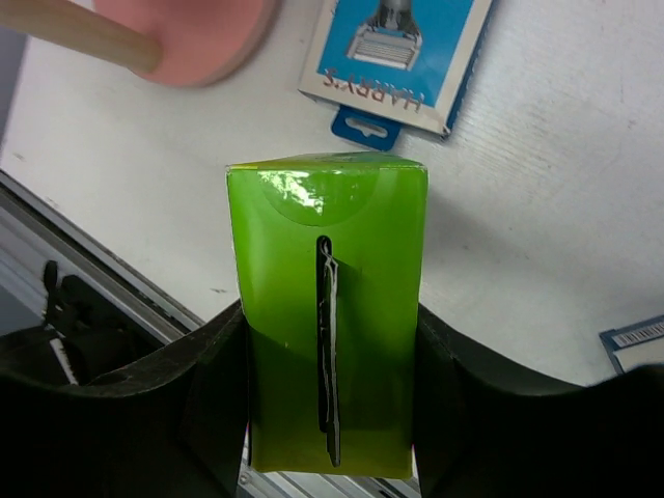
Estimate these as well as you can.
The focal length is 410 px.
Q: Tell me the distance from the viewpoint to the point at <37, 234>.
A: 458 millimeters
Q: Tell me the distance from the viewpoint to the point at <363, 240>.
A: 105 millimeters
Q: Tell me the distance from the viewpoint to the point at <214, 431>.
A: 94 millimeters
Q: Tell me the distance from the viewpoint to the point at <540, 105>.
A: 278 millimeters
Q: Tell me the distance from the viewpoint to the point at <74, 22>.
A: 271 millimeters
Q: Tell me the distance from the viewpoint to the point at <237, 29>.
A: 315 millimeters
